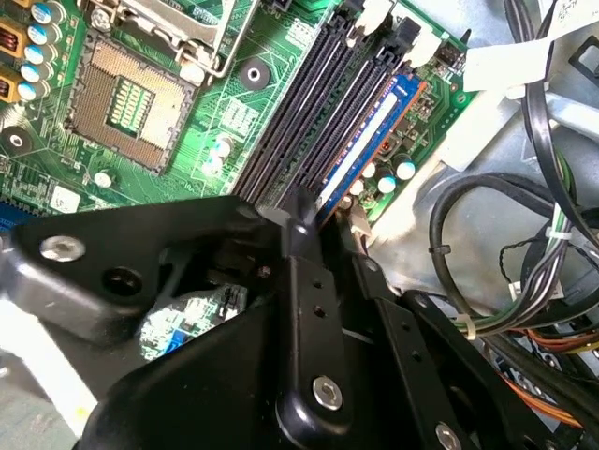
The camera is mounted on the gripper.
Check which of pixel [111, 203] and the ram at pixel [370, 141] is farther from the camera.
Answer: pixel [111, 203]
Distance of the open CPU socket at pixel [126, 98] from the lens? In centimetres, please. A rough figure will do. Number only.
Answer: 15
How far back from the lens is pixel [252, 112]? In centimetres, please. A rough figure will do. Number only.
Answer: 15
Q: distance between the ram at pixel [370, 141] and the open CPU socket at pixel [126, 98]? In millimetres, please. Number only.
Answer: 99
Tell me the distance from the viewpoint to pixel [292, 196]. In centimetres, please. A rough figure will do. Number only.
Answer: 16
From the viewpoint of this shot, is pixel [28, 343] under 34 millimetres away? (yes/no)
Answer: no
